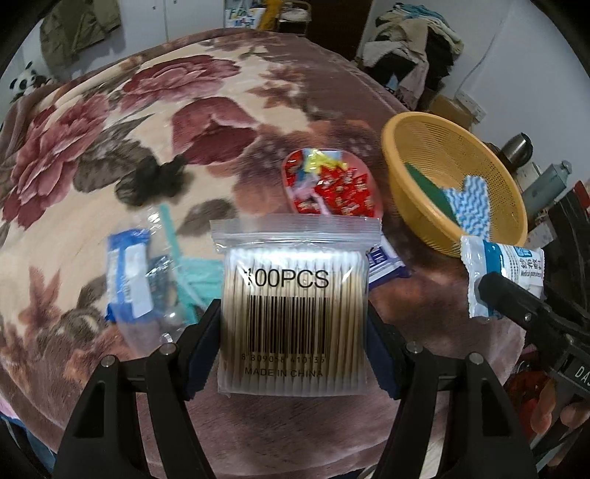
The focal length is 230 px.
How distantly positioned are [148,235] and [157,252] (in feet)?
0.104

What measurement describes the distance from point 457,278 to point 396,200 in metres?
0.145

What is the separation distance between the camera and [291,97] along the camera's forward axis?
0.427 meters

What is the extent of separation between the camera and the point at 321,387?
86 millimetres

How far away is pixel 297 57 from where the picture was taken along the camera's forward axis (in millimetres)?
560

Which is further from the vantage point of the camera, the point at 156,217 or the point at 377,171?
the point at 377,171

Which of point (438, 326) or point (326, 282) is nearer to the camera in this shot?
point (326, 282)

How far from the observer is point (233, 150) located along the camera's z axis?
33.2 cm

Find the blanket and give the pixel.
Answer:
[92, 177]

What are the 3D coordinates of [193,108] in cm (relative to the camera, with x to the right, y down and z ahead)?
(-21.7, -29.7, 38.8)

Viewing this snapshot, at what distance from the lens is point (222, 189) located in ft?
0.935

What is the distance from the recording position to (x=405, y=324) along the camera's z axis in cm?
23.5

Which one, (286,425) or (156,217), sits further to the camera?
(156,217)

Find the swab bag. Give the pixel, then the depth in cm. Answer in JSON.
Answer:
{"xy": [295, 317], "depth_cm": 9.3}

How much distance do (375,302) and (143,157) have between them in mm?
442

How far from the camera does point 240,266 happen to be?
9.8cm

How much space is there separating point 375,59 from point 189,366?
5.400 ft

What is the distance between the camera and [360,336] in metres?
0.092

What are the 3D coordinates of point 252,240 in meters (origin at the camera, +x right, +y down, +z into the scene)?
(-0.020, -0.003, 0.106)
